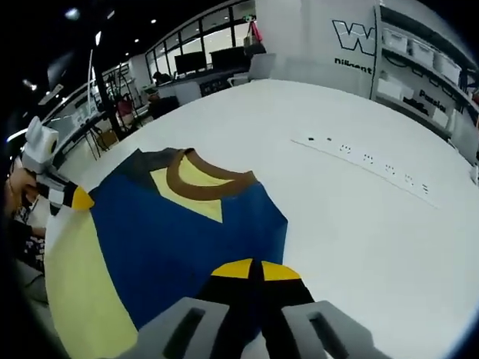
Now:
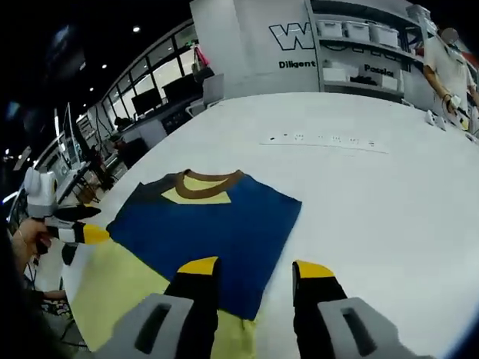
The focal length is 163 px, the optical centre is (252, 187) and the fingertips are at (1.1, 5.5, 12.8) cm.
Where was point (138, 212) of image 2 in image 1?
[120, 186]
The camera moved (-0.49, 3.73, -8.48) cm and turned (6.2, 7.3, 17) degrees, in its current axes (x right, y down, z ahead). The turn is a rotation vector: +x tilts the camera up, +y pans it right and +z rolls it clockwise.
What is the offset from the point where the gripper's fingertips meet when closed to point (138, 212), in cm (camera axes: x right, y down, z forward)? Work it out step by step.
Match in image 1: (120, 186)
Lens distortion: too large to triangulate
Estimated depth: about 25.3 cm
Right of the camera: about -22.1 cm
Down from the camera: about 4.9 cm
From the fingertips = (right, down, depth) - fingertips = (-22.1, 4.9, 25.3) - (1.1, 5.5, 12.8) = (-23.2, -0.6, 12.5) cm
Between the fingers? no
